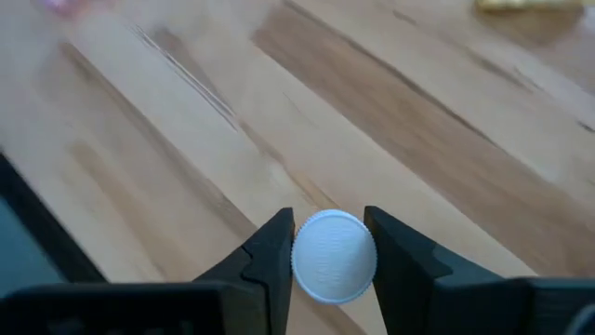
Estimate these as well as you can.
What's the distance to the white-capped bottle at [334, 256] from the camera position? about 88 mm
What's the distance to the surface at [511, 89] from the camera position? about 179 mm
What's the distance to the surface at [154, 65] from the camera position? about 213 mm
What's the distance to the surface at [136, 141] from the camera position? about 208 mm
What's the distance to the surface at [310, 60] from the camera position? about 198 mm
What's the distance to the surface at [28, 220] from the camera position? about 213 mm
